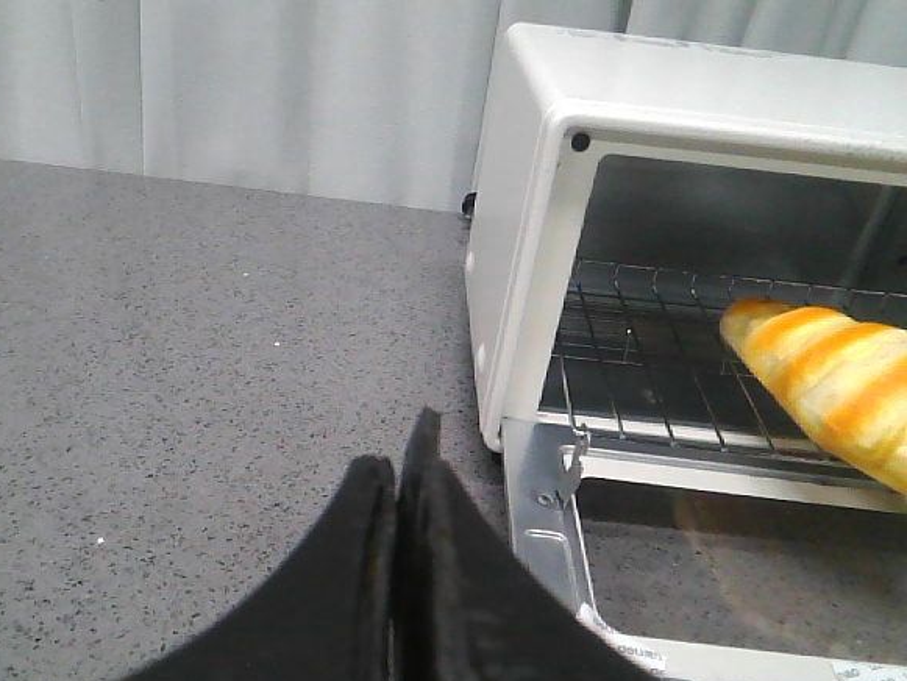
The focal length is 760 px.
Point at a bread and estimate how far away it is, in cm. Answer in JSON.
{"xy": [832, 367], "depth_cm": 33.9}
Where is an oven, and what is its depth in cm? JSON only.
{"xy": [787, 584], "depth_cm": 37.3}
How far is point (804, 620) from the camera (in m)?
0.354
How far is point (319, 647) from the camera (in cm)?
6.6
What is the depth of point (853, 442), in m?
0.323
